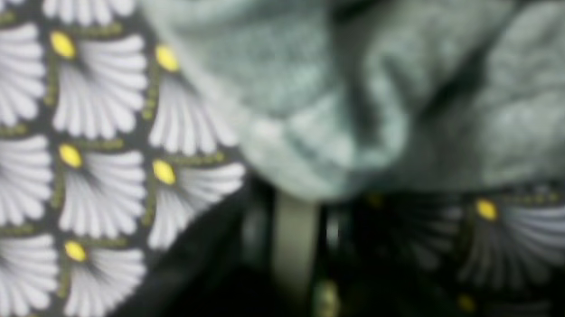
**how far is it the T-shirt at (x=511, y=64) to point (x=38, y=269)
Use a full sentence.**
A string stretched from the T-shirt at (x=511, y=64) to point (x=38, y=269) would measure 129 millimeters.

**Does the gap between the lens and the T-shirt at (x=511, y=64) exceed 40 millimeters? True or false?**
true

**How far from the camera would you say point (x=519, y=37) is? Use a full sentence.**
The depth of point (x=519, y=37) is 98 millimeters.

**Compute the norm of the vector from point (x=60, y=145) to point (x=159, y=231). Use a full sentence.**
The 3D distance between point (x=60, y=145) and point (x=159, y=231) comes to 33 millimeters.

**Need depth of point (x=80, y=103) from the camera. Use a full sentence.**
Point (x=80, y=103) lies at roughly 123 millimeters from the camera.

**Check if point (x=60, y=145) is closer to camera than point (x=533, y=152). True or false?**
false

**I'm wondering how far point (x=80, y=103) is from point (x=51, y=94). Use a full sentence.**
Going straight from point (x=51, y=94) to point (x=80, y=103) covers 8 millimeters.

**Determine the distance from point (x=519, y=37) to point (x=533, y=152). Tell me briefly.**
Straight-line distance, point (x=519, y=37) to point (x=533, y=152): 23 millimeters.

